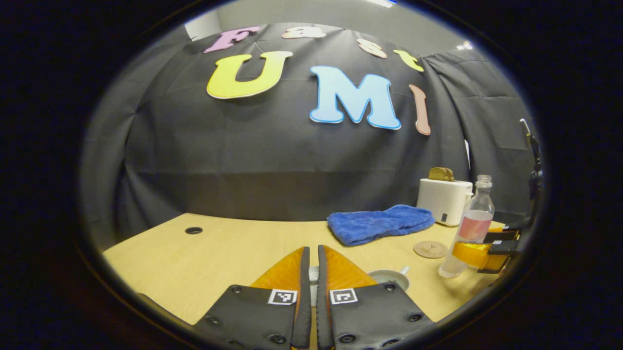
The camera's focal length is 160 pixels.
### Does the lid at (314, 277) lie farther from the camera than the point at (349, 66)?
Nope

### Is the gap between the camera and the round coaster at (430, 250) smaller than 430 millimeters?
Yep

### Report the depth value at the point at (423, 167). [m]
Around 0.582 meters

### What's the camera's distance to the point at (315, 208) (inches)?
Around 20.9 inches

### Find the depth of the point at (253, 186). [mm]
Around 497 millimeters

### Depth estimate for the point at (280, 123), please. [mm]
Around 494 millimeters

